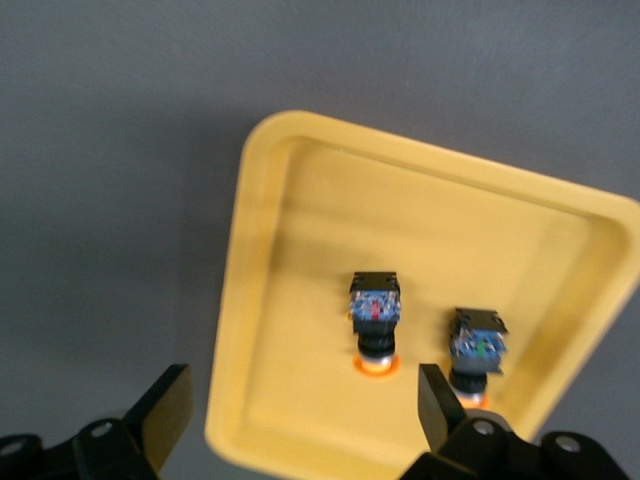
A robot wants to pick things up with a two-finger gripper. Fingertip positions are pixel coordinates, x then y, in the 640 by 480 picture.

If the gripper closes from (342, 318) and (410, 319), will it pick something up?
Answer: Yes

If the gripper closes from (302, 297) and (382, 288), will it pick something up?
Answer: No

